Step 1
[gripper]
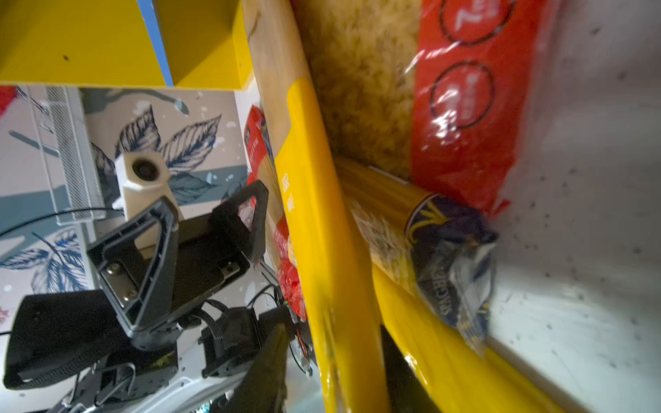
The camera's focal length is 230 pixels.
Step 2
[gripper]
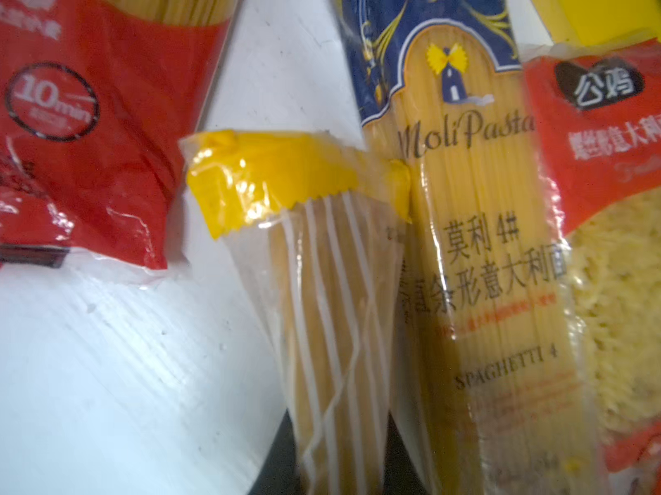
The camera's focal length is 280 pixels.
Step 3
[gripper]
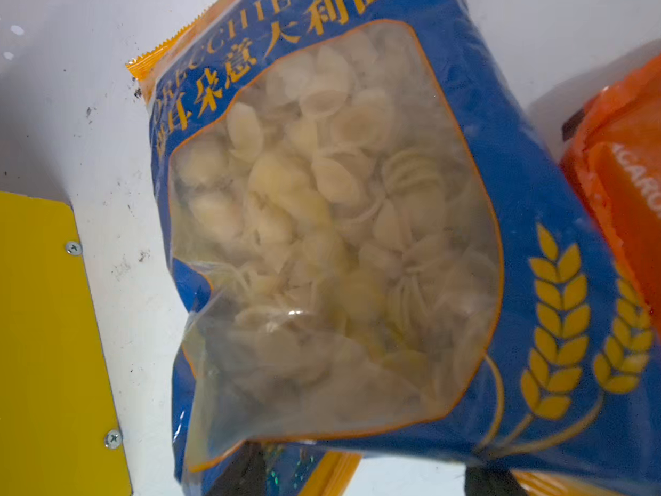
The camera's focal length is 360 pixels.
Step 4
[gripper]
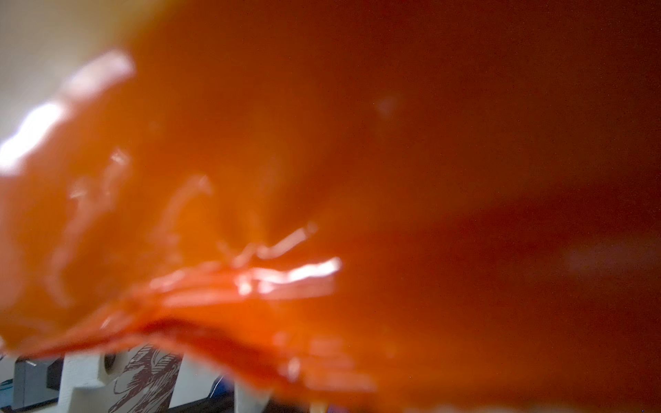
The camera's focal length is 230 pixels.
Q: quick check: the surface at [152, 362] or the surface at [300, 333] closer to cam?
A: The surface at [300, 333]
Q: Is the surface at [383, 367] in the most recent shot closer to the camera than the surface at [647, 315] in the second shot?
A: Yes
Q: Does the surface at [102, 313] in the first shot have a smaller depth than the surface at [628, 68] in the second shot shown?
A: No
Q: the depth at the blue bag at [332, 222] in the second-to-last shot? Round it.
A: 4 inches
